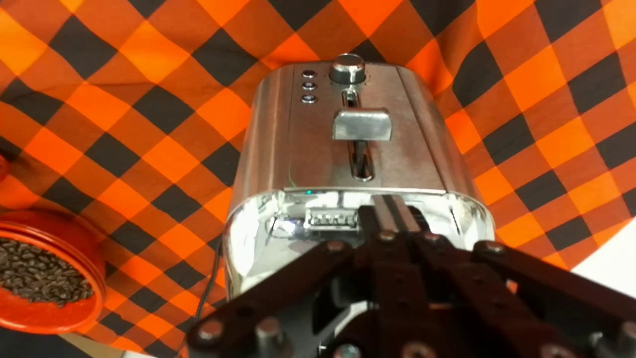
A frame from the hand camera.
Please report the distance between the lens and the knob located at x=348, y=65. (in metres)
0.256 metres.

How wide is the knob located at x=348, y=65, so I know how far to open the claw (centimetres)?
2.4 centimetres.

